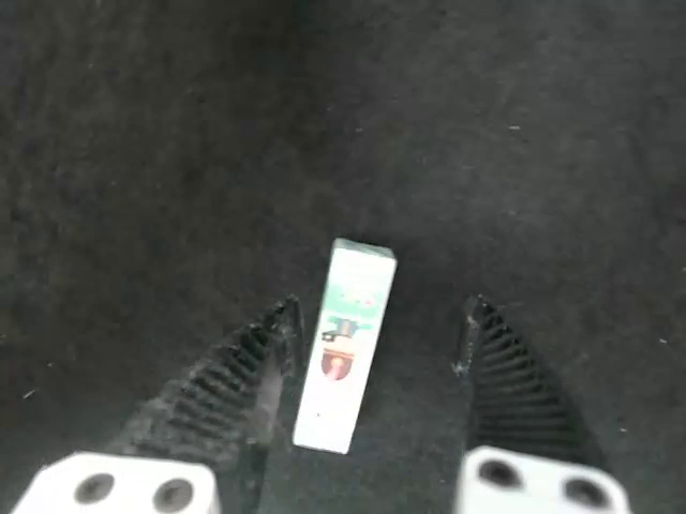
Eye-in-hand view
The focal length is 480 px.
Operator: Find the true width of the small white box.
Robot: 0.018 metres wide.
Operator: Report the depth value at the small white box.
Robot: About 0.143 metres.
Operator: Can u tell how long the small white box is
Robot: It's 0.067 metres long.
